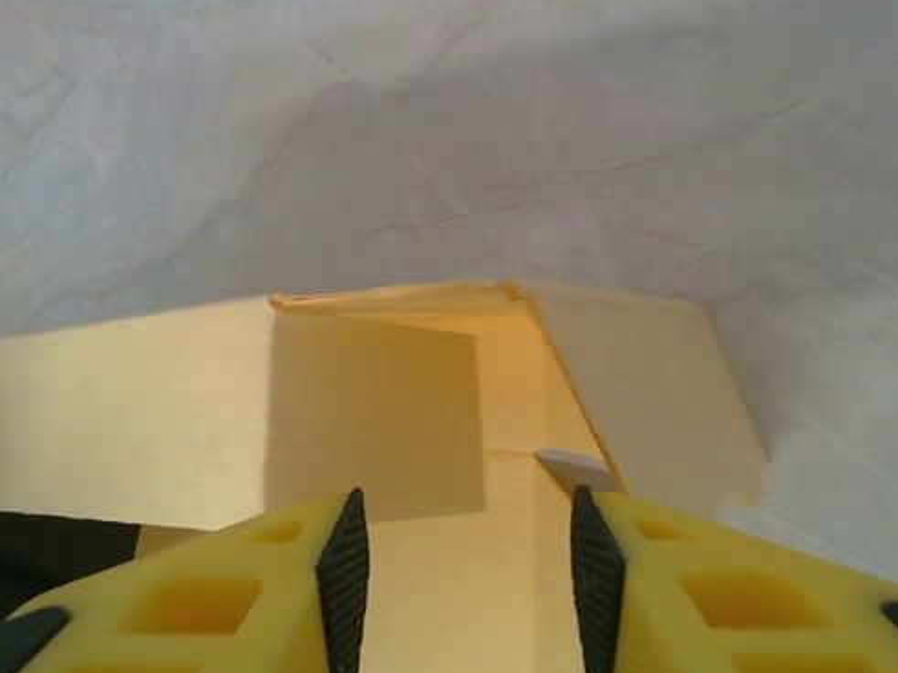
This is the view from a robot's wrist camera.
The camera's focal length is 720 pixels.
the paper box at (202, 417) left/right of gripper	left
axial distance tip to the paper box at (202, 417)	3.4 cm
